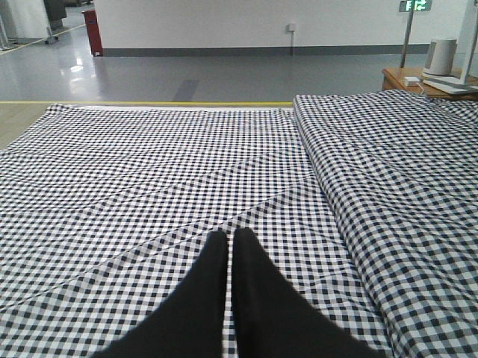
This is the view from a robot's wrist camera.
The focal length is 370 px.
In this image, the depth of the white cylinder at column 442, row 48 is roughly 179.2 cm.
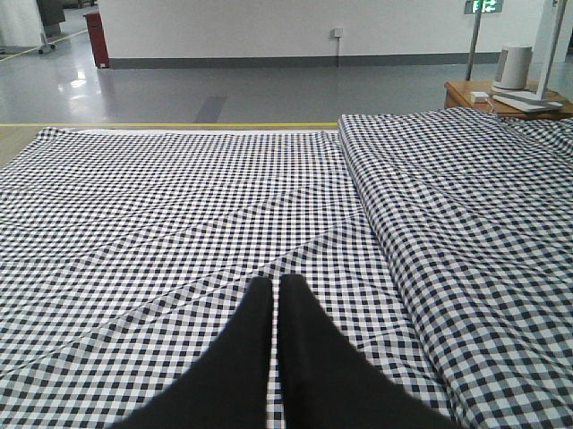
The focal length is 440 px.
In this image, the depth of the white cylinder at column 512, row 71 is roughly 182.9 cm.
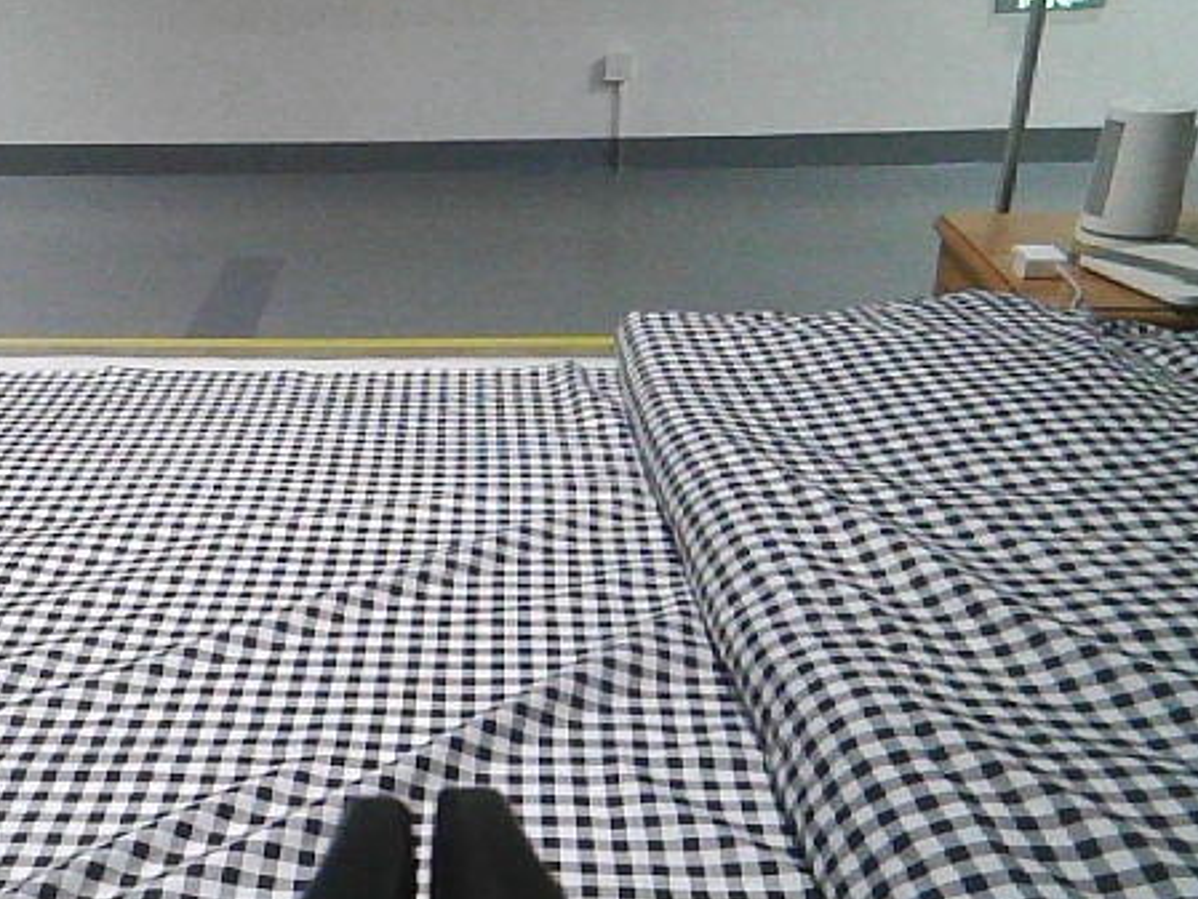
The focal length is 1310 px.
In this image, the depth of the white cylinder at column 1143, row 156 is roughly 181.5 cm.
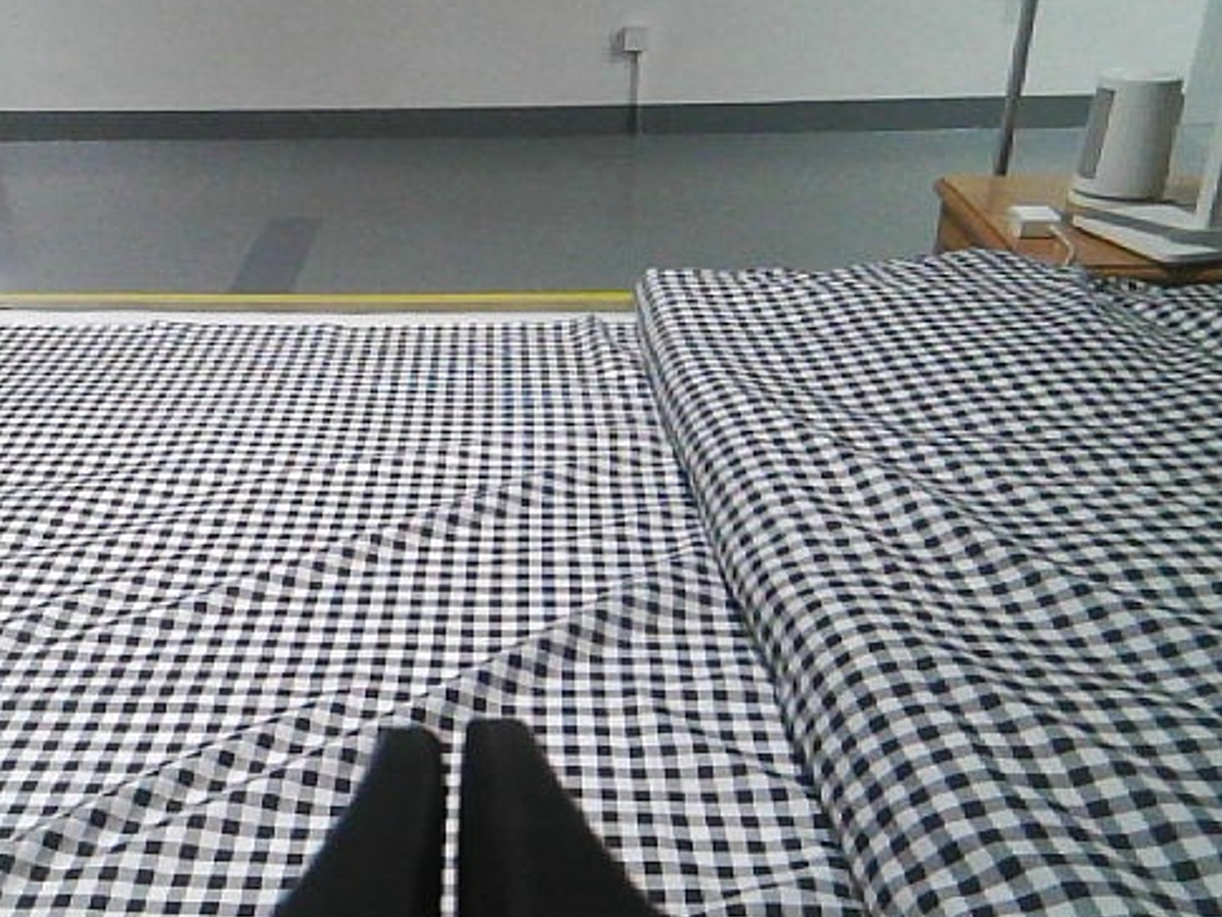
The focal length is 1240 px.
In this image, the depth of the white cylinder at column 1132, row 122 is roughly 181.4 cm.
